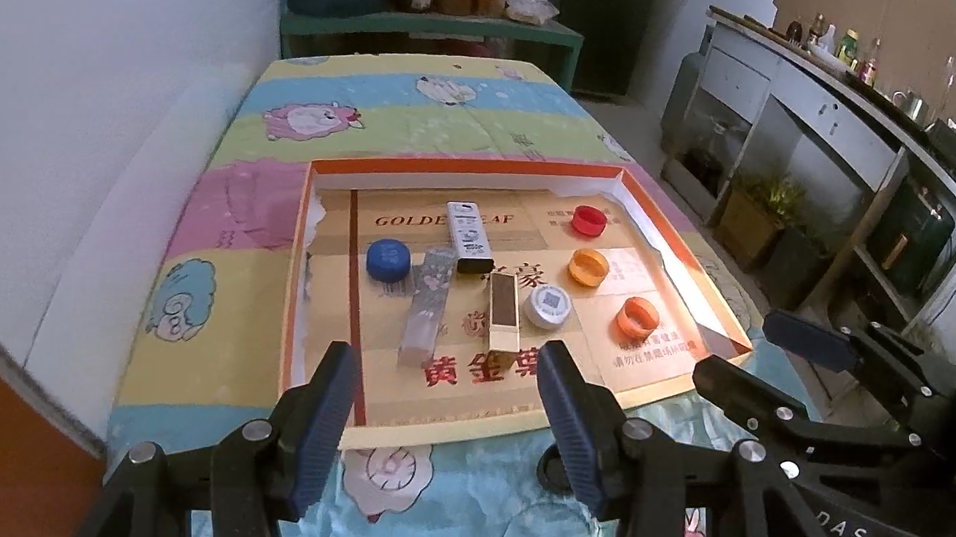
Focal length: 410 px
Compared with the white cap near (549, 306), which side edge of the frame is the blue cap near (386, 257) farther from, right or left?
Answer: right
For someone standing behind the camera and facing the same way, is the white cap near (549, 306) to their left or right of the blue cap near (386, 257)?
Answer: right
